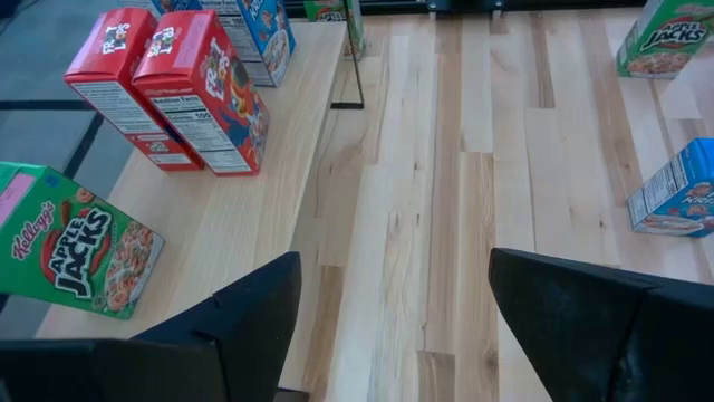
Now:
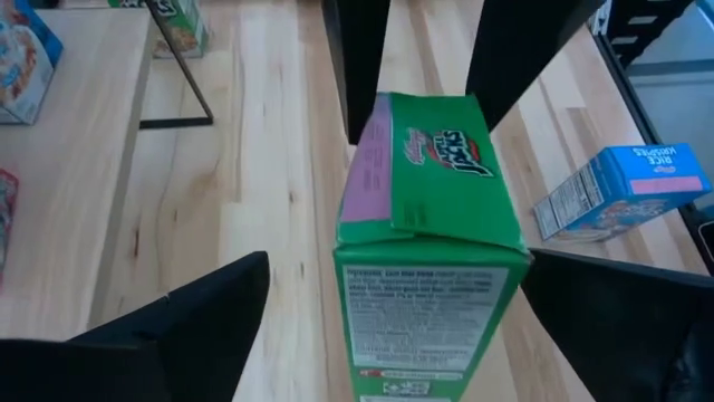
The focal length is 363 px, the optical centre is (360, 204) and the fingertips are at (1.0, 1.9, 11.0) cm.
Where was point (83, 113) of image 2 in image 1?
[304, 84]
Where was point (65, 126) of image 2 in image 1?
[294, 90]
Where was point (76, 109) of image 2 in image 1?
[300, 81]
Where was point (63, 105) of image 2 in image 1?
[293, 78]
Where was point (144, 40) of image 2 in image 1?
[342, 41]
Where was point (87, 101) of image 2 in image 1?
[307, 77]
